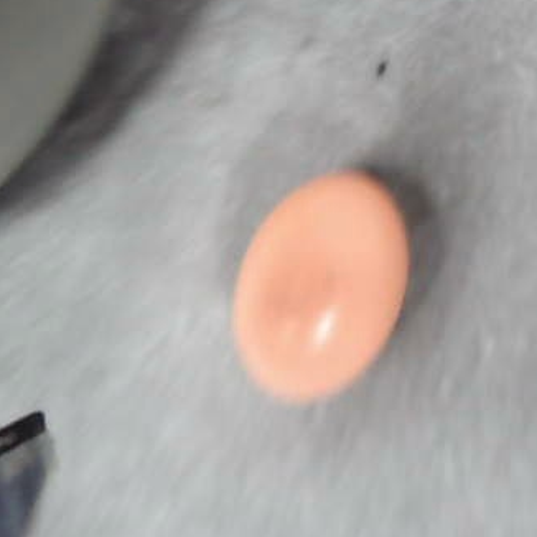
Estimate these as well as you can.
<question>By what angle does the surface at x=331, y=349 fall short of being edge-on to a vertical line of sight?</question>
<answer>59 degrees</answer>
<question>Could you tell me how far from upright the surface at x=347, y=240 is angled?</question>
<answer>79 degrees</answer>
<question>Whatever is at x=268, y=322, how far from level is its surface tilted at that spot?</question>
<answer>27 degrees</answer>
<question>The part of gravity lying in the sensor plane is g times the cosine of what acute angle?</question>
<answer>77 degrees</answer>
